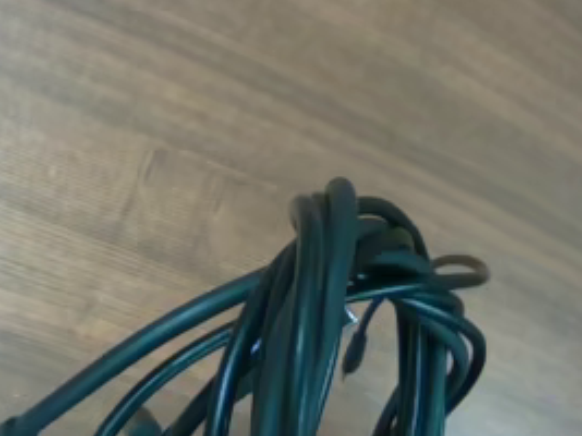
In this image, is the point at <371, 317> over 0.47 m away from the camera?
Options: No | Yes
No
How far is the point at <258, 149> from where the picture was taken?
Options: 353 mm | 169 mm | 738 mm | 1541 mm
353 mm
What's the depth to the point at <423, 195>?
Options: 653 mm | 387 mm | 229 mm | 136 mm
387 mm
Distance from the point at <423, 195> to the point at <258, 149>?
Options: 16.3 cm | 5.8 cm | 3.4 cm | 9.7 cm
9.7 cm
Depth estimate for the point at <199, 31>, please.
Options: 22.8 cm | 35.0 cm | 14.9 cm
35.0 cm
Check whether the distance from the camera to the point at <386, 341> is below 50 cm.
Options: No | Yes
Yes
